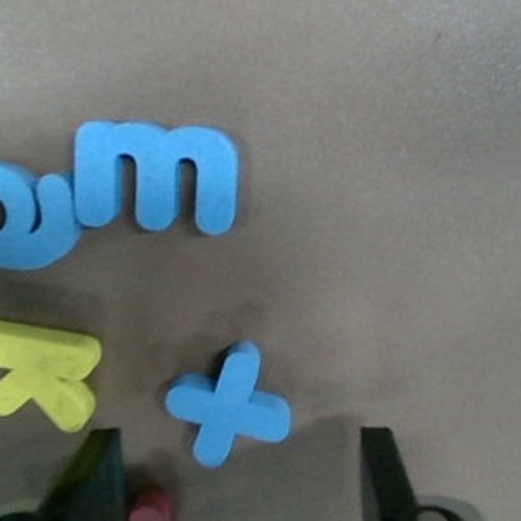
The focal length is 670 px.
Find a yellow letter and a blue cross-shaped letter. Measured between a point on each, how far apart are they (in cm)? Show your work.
Yellow letter: at (32, 369), depth ~ 15.7 cm
Blue cross-shaped letter: at (226, 407), depth ~ 15.8 cm
Offset across the image ~ 4.7 cm
Depth offset = 15.8 - 15.7 = 0.1 cm
Distance = sqrt(offset across the image**2 + depth offset**2) = sqrt(4.7**2 + 0.1**2) = 4.7 cm
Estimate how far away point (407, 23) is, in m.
0.152
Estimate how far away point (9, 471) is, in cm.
17.1
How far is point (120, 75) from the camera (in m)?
0.156
